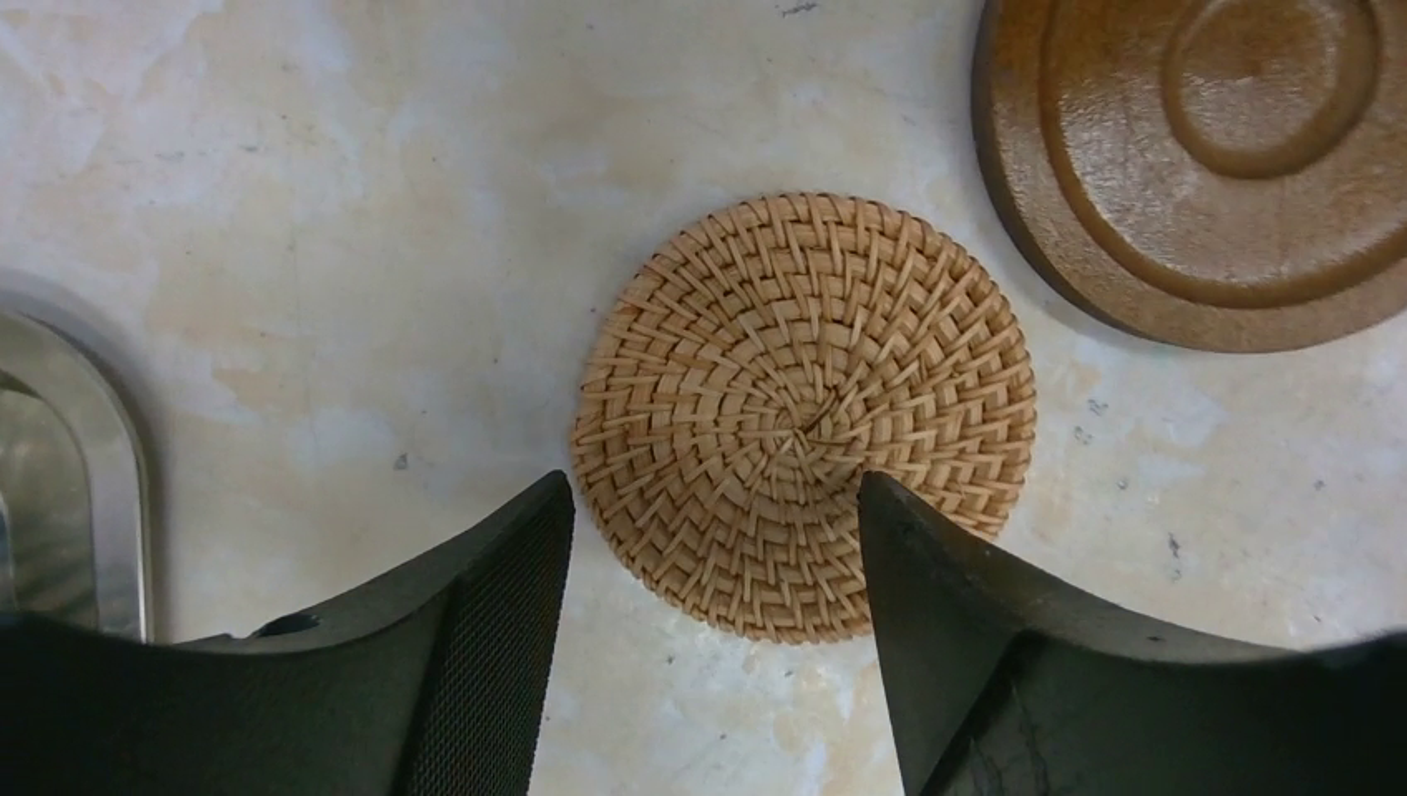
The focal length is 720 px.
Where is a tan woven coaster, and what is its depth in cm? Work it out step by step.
Location: (808, 360)
Opposite edges: (614, 551), (984, 274)
Size in pixels = √((984 − 614)² + (551 − 274)²) = 462 px
True size ≈ 9.9 cm
Depth = focal length × true size / size in pixels = 720 × 9.9 / 462 = 15.4 cm
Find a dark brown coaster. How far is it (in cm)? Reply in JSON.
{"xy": [1188, 123], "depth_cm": 14.3}
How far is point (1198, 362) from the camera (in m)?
0.15
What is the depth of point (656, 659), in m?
0.17
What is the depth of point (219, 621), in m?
0.17
